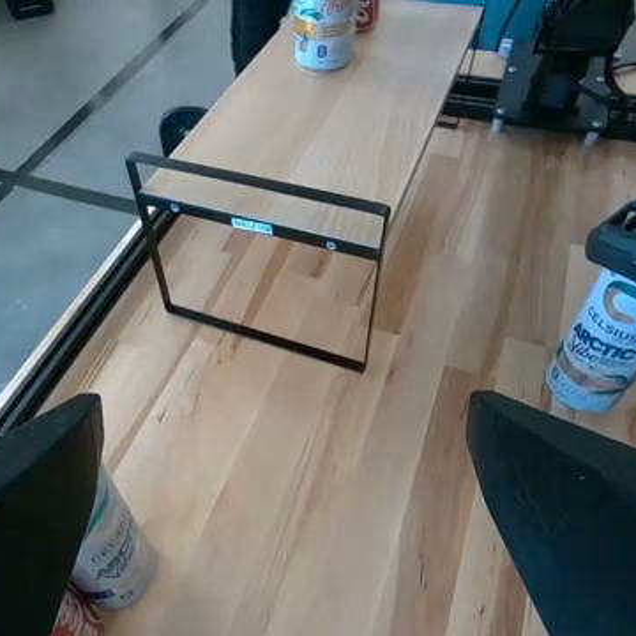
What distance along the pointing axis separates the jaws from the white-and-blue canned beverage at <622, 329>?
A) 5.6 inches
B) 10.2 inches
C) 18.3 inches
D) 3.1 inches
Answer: B)
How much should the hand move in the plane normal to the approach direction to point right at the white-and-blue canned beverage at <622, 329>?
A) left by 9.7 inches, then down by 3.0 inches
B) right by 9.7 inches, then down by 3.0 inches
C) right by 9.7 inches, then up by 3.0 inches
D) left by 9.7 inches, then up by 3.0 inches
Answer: B)
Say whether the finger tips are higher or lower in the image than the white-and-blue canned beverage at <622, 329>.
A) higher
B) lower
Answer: B)
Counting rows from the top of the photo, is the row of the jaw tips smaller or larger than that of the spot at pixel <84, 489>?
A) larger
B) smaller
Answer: B)
